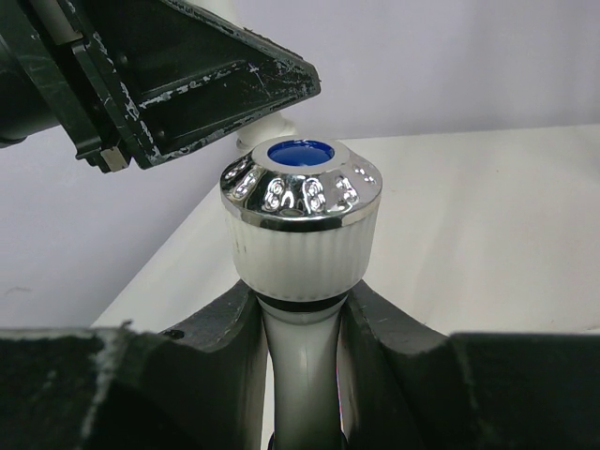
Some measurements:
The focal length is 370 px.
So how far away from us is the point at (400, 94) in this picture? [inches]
roughly 28.9 in
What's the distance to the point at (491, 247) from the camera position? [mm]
roughly 486 mm
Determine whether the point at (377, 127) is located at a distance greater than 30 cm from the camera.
yes
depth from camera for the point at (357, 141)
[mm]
roughly 816 mm
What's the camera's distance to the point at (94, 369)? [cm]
roughly 3.3 cm
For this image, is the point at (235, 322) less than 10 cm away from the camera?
yes
